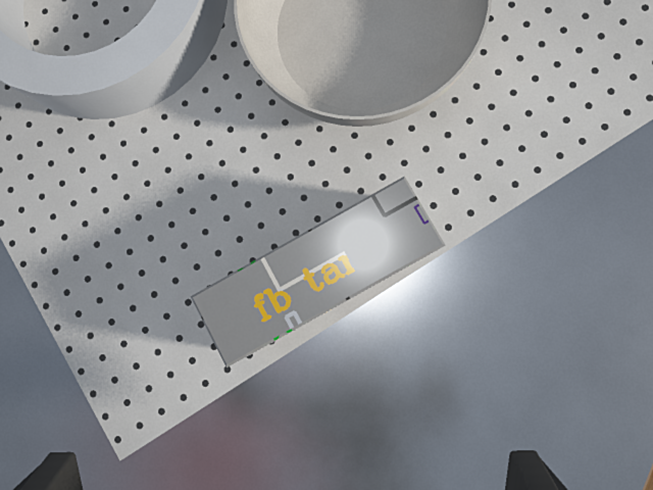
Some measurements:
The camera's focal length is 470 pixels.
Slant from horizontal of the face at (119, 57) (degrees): 0
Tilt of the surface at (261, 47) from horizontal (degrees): 51
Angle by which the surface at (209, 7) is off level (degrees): 90
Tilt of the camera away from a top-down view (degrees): 7
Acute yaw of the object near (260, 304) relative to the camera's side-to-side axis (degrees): 29
